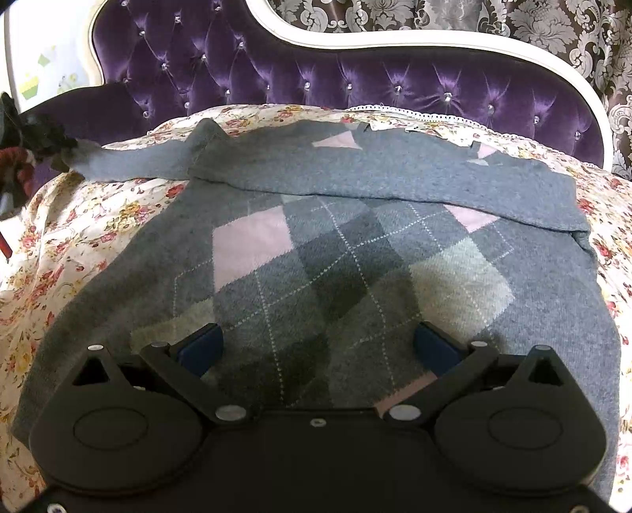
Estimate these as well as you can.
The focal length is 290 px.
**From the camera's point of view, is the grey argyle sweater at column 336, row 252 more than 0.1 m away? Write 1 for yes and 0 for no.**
1

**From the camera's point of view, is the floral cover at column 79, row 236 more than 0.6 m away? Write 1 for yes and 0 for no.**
0

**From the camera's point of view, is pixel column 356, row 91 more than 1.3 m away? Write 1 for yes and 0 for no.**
0

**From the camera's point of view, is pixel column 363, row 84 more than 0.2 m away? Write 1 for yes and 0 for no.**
1

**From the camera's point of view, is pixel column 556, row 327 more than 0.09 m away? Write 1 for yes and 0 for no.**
1

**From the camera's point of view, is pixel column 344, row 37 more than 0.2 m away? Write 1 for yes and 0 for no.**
1

